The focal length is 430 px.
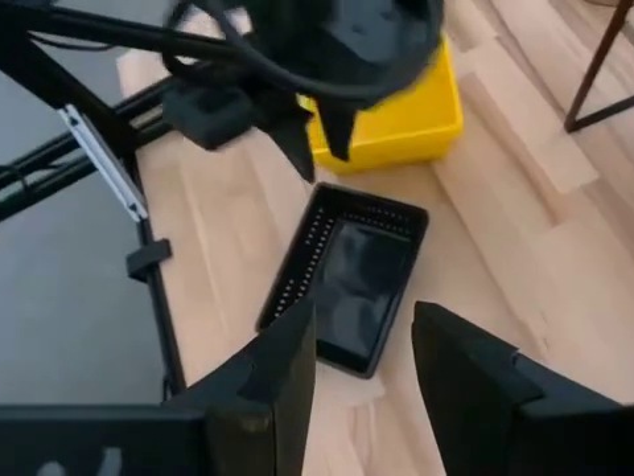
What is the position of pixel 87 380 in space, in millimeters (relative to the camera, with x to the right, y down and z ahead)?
(-807, 500, 1523)

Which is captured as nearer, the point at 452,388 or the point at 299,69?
the point at 452,388

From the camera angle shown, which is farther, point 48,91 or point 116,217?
point 116,217

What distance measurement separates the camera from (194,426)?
0.036 metres

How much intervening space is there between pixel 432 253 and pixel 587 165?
0.176 meters

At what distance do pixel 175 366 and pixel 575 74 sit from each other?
1.773 ft

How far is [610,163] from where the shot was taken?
0.412 m

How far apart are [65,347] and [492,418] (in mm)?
1841

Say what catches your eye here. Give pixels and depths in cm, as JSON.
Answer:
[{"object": "black basket", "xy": [352, 283], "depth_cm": 44.2}]

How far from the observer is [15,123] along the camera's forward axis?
6.967ft

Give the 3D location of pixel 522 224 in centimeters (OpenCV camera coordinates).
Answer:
(20.2, -1.4, 41.6)

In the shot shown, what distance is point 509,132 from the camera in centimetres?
45.3

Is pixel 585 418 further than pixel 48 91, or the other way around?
pixel 48 91

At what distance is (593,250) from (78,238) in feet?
6.024

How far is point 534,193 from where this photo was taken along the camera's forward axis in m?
0.423

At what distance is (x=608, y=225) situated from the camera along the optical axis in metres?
0.393

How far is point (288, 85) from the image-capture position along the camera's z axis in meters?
0.245

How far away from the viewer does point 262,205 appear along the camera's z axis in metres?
0.512
